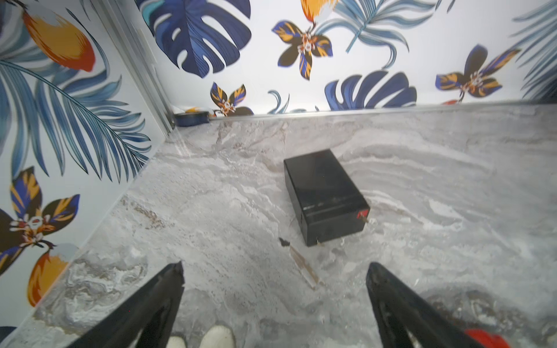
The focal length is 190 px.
Query: I need to know whether the small black box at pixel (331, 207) is less than 30 cm from the hand's fingertips. Reply YES or NO.
Result: YES.
